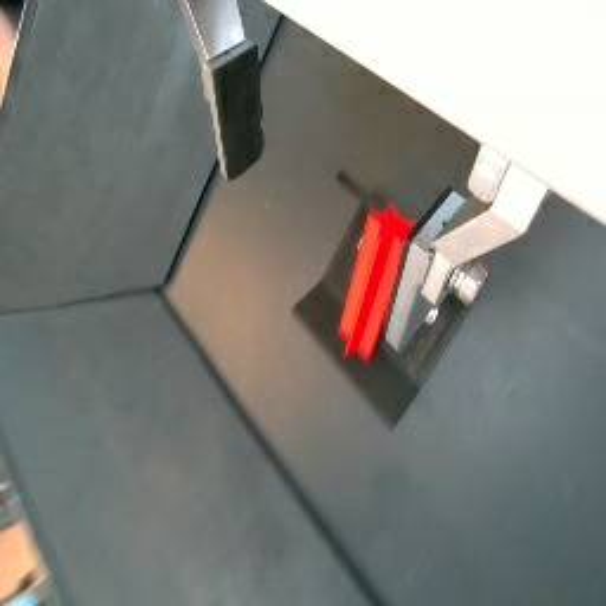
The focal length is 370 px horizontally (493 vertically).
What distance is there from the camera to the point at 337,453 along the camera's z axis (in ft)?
1.197

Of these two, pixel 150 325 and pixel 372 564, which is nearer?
pixel 372 564

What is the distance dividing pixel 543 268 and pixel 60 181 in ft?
1.580

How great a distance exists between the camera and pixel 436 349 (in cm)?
31.4

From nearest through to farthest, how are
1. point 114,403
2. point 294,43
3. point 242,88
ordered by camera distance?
point 242,88 < point 294,43 < point 114,403

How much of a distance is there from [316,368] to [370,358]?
6.7 centimetres

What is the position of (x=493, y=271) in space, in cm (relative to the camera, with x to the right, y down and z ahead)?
(16.1, -2.0, 30.0)

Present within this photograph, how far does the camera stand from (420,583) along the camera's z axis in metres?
0.328

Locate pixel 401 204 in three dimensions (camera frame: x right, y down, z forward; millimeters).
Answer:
(95, -67, 334)

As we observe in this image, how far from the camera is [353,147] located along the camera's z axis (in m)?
0.355

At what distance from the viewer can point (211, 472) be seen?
382mm

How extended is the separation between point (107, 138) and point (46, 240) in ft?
0.403

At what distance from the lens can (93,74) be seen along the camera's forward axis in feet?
1.245

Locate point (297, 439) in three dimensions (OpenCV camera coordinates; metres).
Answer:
(0.001, 0.107, 0.386)

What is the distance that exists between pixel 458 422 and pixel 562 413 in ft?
0.245

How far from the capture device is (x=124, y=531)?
35.5 cm

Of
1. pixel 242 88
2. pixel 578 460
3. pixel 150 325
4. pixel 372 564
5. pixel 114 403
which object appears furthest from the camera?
pixel 150 325

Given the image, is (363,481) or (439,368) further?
(363,481)

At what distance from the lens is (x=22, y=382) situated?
0.414m

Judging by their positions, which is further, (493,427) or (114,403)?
(114,403)

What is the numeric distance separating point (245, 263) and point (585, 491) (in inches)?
13.26

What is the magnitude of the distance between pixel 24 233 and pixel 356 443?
413mm

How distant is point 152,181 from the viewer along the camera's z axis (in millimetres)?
423
